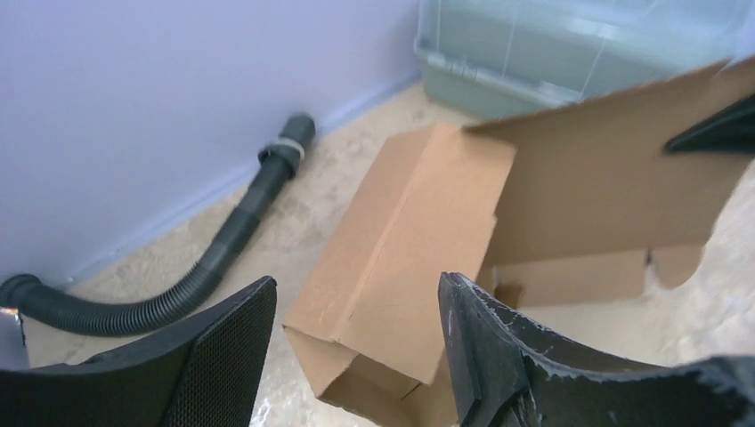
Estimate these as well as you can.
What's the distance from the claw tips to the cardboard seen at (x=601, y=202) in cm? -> About 33 centimeters.
